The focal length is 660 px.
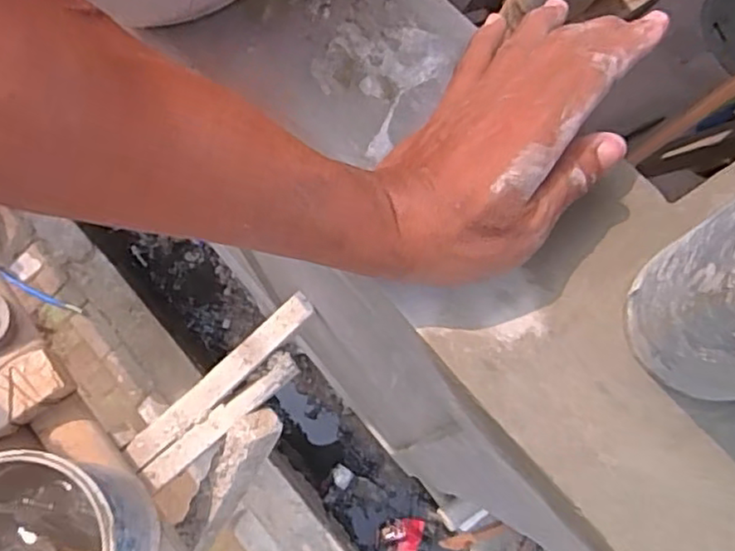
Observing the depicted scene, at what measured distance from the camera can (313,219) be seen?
0.834ft

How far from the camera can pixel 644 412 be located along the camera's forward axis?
297 millimetres

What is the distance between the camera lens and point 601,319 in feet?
1.013

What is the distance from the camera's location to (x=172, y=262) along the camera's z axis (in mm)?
2531

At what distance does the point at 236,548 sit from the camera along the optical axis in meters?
2.025

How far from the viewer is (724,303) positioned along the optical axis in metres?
0.221

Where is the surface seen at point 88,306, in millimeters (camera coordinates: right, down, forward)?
(-926, 103, 2187)

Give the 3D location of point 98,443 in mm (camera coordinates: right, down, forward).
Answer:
(-325, 203, 796)

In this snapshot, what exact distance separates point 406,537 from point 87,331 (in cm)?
127.9

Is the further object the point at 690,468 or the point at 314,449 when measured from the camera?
the point at 314,449

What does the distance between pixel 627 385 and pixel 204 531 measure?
0.792 m

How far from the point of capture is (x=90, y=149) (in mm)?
207

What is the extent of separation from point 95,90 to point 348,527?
2297 millimetres

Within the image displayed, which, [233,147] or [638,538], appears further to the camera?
[638,538]

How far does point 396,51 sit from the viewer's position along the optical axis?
35.0 centimetres

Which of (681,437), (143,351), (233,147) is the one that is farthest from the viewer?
(143,351)

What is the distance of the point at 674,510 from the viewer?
0.285m

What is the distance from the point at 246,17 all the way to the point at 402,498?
2179 mm

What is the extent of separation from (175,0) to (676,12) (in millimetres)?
2170

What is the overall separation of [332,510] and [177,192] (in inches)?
88.70

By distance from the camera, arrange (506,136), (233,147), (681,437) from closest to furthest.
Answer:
(233,147)
(506,136)
(681,437)

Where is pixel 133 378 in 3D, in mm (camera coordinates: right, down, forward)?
(-761, 336, 2148)
